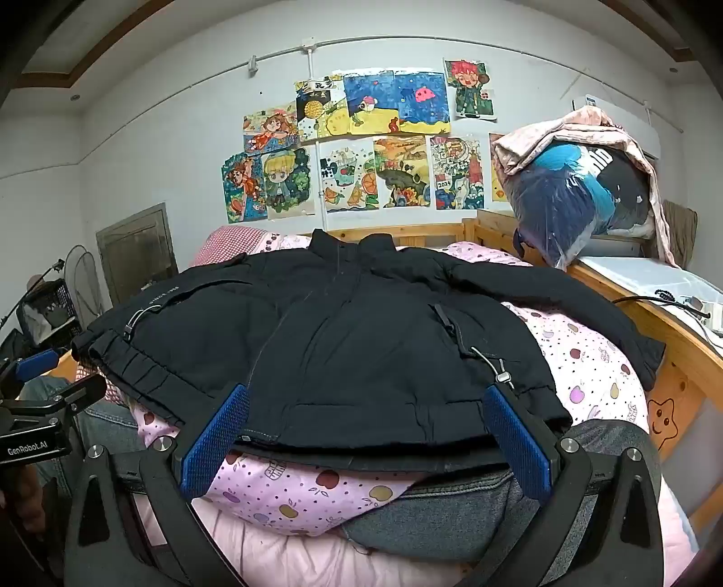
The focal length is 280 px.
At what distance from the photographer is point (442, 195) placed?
1262mm

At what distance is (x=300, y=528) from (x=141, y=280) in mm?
2112

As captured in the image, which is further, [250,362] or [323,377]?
[250,362]

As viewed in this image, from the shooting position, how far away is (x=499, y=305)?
1.089 feet

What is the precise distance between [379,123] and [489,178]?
0.61m

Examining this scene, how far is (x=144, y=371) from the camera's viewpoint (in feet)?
0.71

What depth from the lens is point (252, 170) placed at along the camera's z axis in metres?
1.25

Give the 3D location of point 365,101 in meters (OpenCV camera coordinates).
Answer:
(0.008, -0.987, 1.095)

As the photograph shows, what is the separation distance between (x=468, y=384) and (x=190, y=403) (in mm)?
245

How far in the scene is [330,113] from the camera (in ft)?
3.69

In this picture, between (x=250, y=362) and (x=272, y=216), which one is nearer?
(x=250, y=362)

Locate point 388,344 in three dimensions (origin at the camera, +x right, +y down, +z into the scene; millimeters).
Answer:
(23, 36, 248)

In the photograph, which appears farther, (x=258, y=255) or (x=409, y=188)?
(x=409, y=188)

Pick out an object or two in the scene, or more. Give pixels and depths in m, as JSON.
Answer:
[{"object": "black jacket", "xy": [344, 343], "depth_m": 0.256}, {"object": "pink quilt", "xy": [583, 357], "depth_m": 0.237}]

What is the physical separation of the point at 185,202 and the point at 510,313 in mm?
1719

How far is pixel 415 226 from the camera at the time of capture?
128.0 cm

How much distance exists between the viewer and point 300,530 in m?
0.20

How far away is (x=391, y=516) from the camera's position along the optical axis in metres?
0.19
